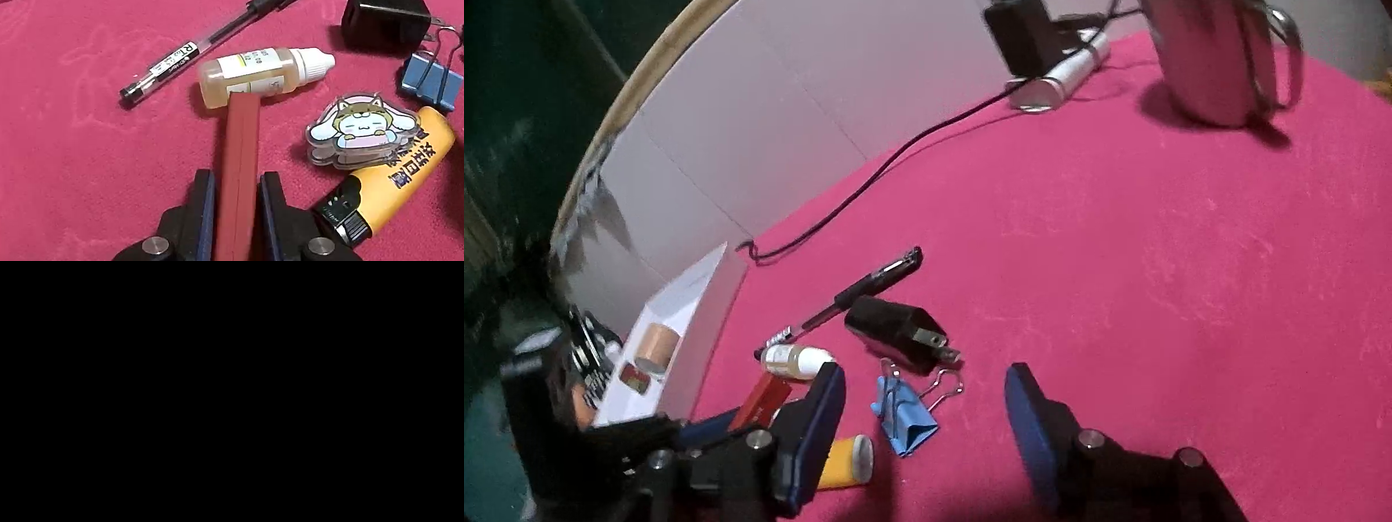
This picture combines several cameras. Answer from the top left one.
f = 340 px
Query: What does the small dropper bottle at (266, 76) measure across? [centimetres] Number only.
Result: 2.0
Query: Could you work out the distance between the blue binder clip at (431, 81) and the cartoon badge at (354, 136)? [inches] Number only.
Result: 2.6
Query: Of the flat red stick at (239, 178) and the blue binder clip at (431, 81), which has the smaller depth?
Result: flat red stick
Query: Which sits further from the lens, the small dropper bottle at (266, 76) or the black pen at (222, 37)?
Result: black pen
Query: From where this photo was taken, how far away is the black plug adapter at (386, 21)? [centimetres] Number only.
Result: 15.4
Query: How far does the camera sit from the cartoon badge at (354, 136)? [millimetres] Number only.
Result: 119
